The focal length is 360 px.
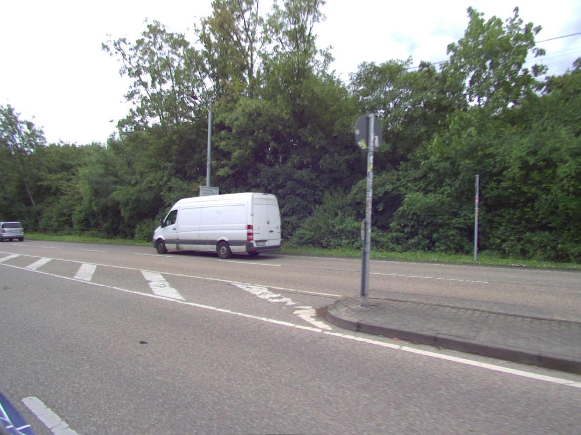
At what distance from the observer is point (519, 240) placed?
489 inches

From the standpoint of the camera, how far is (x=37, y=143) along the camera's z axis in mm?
40811

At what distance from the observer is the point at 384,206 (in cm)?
1784

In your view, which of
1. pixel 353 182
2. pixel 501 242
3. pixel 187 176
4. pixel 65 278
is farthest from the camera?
pixel 187 176

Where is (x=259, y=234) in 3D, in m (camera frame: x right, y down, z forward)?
(-1.12, 0.59, 13.11)

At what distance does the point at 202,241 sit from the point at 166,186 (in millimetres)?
9800

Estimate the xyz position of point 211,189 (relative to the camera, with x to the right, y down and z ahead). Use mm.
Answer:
(-4659, -1598, 21118)

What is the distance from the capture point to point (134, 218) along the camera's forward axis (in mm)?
28143

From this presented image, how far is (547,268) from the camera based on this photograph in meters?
10.3

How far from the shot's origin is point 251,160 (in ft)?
68.3

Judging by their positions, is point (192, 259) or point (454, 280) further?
point (192, 259)

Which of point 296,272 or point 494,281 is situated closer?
point 494,281

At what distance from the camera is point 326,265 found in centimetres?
1215

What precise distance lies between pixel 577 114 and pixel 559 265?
5.26 m

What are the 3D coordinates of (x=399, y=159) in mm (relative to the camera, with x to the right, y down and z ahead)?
(5123, -2652, 17117)

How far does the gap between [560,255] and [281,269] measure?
29.4 ft

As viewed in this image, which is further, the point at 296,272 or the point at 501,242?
the point at 501,242

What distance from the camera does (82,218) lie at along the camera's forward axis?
1260 inches

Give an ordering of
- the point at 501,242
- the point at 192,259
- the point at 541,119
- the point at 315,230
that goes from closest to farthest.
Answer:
the point at 541,119 < the point at 501,242 < the point at 192,259 < the point at 315,230

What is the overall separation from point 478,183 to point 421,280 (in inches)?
243

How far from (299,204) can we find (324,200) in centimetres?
459

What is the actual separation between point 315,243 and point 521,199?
26.7 feet

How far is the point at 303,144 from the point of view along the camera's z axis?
19744 millimetres
